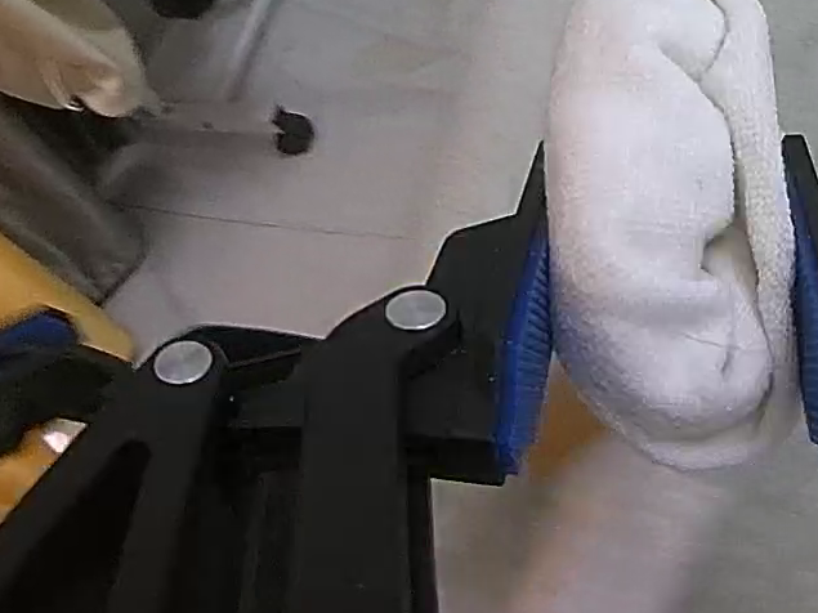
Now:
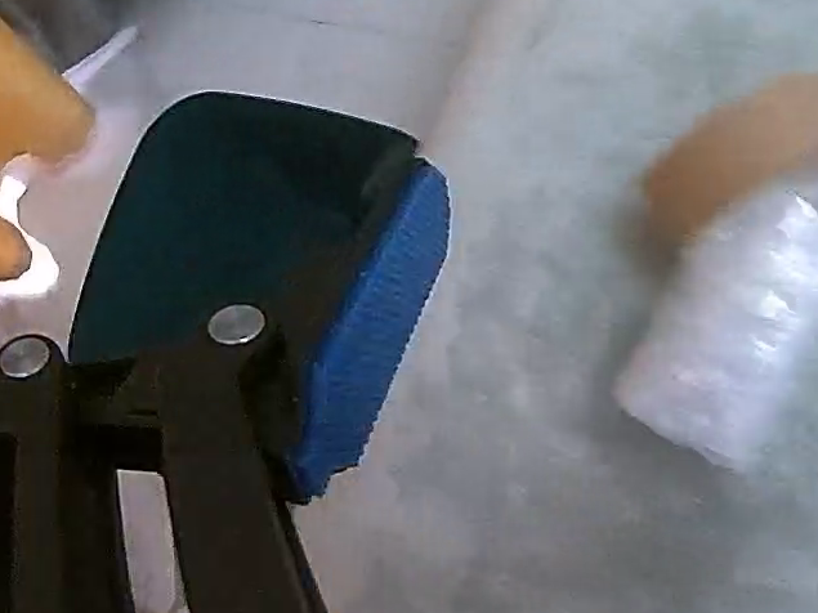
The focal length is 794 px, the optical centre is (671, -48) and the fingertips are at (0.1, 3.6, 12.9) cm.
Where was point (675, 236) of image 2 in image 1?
[553, 460]
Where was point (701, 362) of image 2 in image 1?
[579, 580]
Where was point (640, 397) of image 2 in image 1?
out of view
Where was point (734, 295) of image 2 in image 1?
[606, 516]
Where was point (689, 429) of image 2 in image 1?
out of view
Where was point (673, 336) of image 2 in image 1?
[549, 562]
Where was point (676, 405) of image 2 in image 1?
out of view
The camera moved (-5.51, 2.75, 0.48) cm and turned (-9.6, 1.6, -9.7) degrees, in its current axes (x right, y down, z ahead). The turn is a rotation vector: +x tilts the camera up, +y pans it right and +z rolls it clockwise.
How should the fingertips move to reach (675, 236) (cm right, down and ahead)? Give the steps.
Same point in image 1: (553, 460)
Lens distortion: too large to triangulate
Depth ≈ 17.4 cm
Right of the camera ≈ 0.1 cm
Down from the camera ≈ 6.5 cm
Offset = (right, down, depth) − fingertips = (0.1, 6.5, 17.4) − (0.1, 3.6, 12.9) = (0.0, 2.9, 4.5) cm
Is that point where the fingertips would close? no
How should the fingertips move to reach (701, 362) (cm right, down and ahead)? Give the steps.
Same point in image 1: (579, 580)
Lens distortion: too large to triangulate
Depth ≈ 15.2 cm
Right of the camera ≈ 0.6 cm
Down from the camera ≈ 8.7 cm
Offset = (right, down, depth) − fingertips = (0.6, 8.7, 15.2) − (0.1, 3.6, 12.9) = (0.5, 5.1, 2.3) cm
Is that point where the fingertips would close? no
